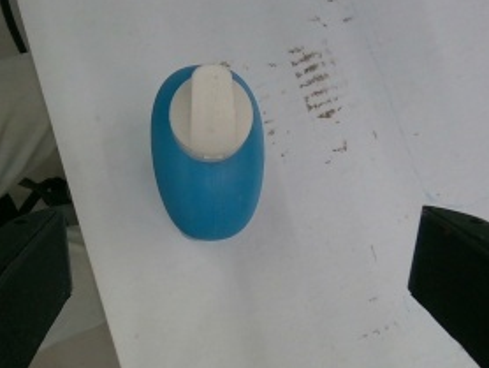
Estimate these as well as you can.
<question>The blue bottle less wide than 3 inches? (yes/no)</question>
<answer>Yes</answer>
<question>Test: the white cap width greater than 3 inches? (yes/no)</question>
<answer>No</answer>
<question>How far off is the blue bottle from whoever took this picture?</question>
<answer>6 inches</answer>
